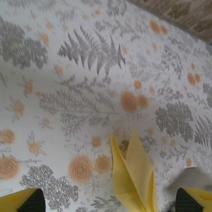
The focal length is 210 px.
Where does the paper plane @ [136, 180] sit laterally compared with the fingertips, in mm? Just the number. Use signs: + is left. -49
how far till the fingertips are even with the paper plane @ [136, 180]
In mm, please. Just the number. 201
